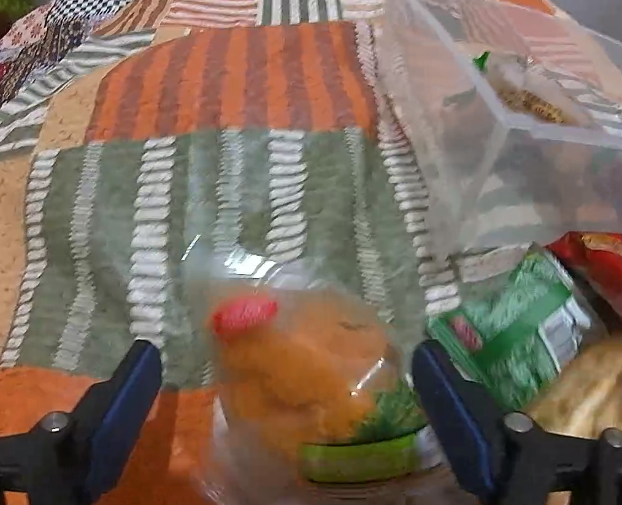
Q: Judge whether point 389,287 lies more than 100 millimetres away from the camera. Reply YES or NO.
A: YES
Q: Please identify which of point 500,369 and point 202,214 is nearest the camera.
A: Point 500,369
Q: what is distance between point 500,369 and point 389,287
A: 58 millimetres
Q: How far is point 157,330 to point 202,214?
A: 57 millimetres
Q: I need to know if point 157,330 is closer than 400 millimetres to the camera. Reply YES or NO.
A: YES
